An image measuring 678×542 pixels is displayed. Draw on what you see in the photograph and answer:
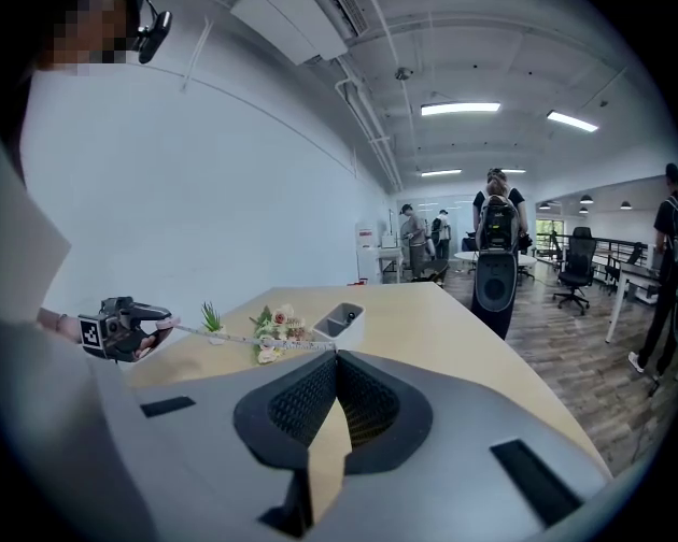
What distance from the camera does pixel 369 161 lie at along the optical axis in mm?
3437

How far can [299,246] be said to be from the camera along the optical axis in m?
1.383

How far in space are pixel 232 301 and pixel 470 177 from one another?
613.2 centimetres

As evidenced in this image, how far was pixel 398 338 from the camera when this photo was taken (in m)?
0.402

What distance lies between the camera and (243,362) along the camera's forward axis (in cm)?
34.2

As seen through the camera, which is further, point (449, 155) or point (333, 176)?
point (449, 155)

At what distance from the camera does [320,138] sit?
66.36 inches

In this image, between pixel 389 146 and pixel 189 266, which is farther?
pixel 389 146

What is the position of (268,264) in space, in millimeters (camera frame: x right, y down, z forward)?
(-490, -49, 1073)

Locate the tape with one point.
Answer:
[245,340]

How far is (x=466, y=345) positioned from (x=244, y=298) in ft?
3.460

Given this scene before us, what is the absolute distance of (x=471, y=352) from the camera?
28.8cm

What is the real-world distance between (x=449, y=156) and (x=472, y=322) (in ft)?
18.197

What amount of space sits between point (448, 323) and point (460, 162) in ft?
18.578

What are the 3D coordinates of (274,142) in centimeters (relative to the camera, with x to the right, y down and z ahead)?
(-52.3, -106.3, 107.6)

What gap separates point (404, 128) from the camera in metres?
2.705

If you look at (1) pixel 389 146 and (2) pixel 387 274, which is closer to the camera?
(1) pixel 389 146

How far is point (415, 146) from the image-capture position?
3.195 metres
